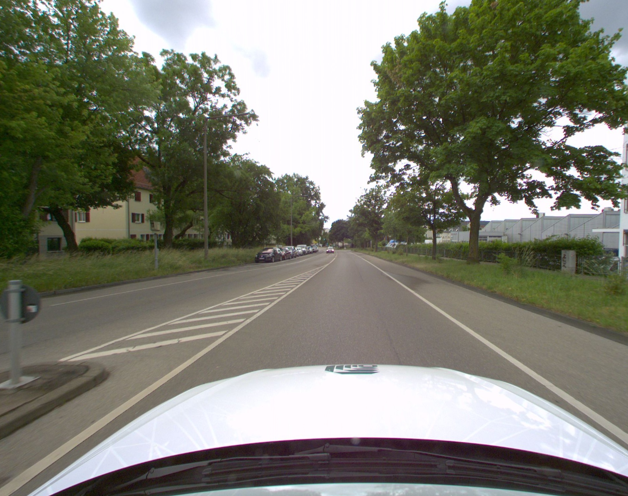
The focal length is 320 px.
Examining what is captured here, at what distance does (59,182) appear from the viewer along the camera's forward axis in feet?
48.1

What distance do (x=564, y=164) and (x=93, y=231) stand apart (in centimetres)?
5048

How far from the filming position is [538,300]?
6953 mm

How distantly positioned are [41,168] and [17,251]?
3637mm

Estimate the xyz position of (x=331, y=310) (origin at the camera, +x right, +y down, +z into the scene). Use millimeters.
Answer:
(452, 1479, 7749)

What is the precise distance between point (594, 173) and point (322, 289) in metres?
11.3

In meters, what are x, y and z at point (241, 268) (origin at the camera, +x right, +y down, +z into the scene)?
(-5.17, 1.47, 24.31)

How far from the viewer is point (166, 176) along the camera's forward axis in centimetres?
2628

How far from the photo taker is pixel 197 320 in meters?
7.21

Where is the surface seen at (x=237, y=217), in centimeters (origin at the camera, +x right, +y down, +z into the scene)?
(-934, -385, 4170)

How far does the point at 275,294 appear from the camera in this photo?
10.7m

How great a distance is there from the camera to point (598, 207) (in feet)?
40.6

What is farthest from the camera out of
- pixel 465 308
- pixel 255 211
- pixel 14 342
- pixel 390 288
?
pixel 255 211

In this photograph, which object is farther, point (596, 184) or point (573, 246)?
point (573, 246)

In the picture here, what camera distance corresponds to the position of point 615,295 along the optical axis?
21.8 feet

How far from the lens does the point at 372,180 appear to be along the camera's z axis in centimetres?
1888

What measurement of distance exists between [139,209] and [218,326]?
151 ft

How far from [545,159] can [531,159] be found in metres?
0.49

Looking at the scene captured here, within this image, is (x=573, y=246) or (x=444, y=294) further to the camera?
(x=573, y=246)

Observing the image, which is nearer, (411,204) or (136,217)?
(411,204)

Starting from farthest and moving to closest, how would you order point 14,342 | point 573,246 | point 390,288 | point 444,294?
1. point 573,246
2. point 390,288
3. point 444,294
4. point 14,342

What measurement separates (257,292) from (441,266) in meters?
10.8

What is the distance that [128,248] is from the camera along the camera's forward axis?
3229 centimetres
